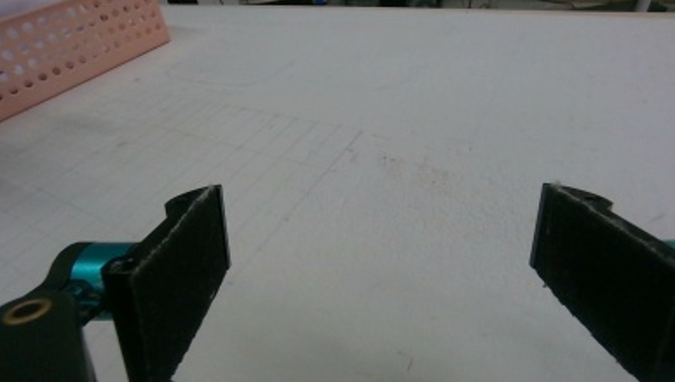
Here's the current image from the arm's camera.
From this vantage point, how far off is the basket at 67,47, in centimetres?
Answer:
About 40.9 cm.
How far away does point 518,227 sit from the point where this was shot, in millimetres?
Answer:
About 189 mm.
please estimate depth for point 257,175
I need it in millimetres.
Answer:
About 253 mm.
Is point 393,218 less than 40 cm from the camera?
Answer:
Yep.
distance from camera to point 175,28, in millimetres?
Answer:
About 551 mm.
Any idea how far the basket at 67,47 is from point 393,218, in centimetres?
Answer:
About 41.8 cm.
